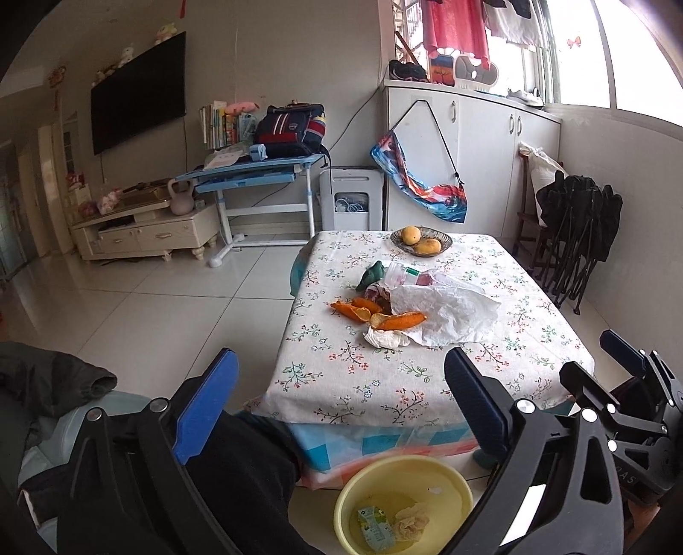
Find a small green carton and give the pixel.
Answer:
[375,527]

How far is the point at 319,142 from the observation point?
3.874 feet

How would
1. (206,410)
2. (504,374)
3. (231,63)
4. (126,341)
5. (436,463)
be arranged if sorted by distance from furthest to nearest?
(231,63), (126,341), (436,463), (504,374), (206,410)

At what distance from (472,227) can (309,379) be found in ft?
5.139

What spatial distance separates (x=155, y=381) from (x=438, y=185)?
5.458 ft

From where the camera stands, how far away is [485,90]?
1.240 meters

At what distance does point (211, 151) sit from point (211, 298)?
976 mm

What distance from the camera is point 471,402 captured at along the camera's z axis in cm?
8.3

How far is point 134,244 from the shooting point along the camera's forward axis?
1.527 m

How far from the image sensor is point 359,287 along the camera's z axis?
1.493ft

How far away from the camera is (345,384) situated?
30.1 cm

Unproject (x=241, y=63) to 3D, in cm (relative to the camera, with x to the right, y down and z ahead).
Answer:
(-64.7, -140.3, 121.0)

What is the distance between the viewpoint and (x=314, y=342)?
366 millimetres

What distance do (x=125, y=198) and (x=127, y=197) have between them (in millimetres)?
39

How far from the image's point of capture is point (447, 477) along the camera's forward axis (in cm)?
32.2

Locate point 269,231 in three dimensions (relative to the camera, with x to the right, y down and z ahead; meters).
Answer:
(-0.499, -0.326, 1.808)

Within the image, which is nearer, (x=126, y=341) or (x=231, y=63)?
(x=126, y=341)

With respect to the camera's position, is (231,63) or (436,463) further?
(231,63)

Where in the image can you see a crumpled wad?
(412, 525)
